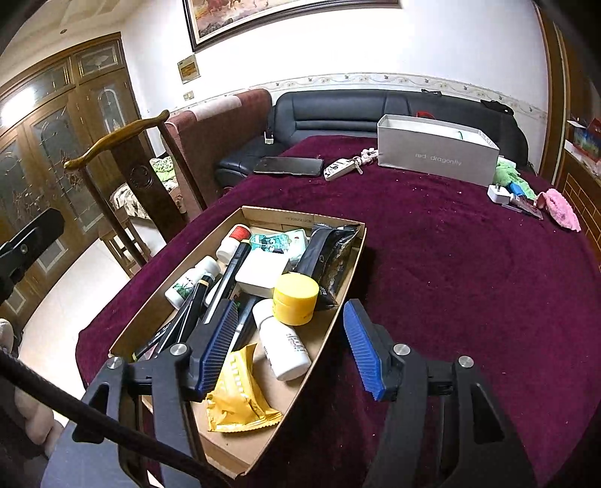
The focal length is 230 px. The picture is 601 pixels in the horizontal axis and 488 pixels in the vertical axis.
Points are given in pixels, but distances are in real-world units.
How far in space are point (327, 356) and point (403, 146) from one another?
42.7 centimetres

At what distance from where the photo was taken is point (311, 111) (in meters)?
1.339

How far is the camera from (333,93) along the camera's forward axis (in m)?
1.268

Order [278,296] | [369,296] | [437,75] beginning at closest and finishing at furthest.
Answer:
[278,296] → [369,296] → [437,75]

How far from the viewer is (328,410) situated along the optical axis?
0.511 feet

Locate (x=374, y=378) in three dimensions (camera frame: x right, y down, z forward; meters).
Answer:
(0.029, 0.045, 0.065)

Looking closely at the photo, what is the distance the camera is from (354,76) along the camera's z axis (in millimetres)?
1238

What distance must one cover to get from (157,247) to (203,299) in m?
1.702

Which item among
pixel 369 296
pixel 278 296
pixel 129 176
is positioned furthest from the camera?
pixel 129 176

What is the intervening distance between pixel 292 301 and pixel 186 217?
4.554ft

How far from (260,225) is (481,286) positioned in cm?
32.5

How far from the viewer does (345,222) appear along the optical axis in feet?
0.916

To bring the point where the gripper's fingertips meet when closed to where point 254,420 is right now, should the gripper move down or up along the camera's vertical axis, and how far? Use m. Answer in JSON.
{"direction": "down", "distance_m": 0.103}

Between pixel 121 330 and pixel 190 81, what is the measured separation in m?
2.465

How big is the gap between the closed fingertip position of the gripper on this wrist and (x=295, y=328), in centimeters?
10.2

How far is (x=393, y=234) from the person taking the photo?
1.000ft

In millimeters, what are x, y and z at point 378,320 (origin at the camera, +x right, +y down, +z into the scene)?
(91, 75, 214)

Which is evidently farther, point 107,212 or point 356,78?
point 356,78

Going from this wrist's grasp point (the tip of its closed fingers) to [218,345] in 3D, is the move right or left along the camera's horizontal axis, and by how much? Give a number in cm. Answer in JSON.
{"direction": "left", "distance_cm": 2.8}

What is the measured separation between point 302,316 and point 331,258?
3.42 inches

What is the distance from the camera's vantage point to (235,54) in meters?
1.419

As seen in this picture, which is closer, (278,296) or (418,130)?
(278,296)

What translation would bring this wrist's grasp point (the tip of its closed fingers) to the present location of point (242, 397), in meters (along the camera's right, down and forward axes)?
(-0.037, 0.079, 0.018)

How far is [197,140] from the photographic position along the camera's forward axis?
115.2 centimetres

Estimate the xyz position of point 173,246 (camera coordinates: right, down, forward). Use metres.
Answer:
(-0.193, 0.001, 0.354)

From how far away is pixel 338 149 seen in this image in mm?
572

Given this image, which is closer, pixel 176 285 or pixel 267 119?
pixel 176 285
